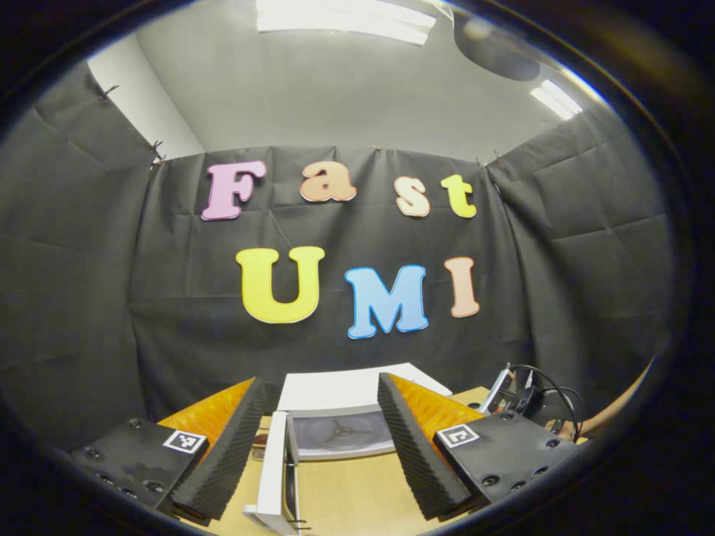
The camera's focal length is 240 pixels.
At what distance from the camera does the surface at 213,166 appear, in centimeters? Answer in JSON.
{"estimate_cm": 94.4}
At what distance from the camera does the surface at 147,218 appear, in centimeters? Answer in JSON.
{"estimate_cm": 73.2}
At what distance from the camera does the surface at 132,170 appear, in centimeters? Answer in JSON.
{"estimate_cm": 64.6}
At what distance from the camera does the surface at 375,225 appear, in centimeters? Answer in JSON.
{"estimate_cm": 105.0}
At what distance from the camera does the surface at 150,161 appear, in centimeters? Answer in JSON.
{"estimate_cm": 77.8}
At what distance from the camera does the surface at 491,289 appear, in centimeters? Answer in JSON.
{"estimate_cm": 109.6}
